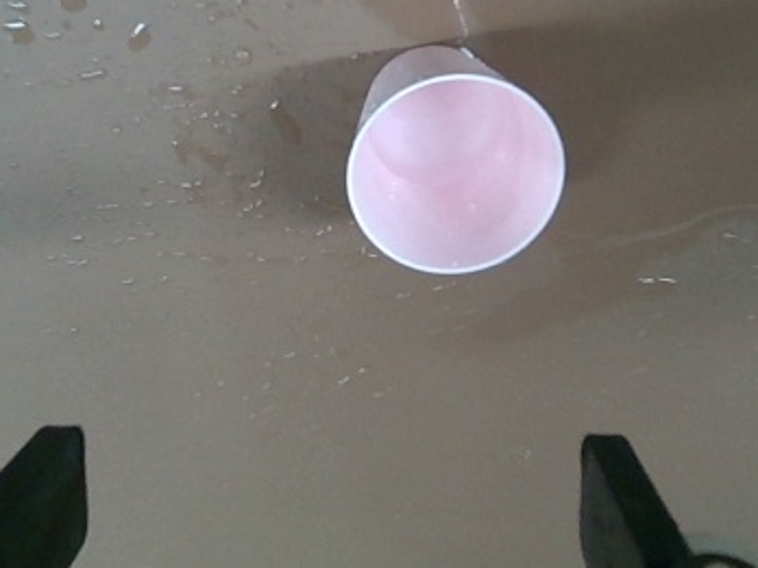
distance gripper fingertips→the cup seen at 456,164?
approx 23.1 centimeters
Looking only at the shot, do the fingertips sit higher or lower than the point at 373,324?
lower
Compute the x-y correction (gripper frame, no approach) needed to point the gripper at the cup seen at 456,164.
4.1 centimeters right, 4.2 centimeters up
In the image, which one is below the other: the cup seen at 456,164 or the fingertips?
the fingertips
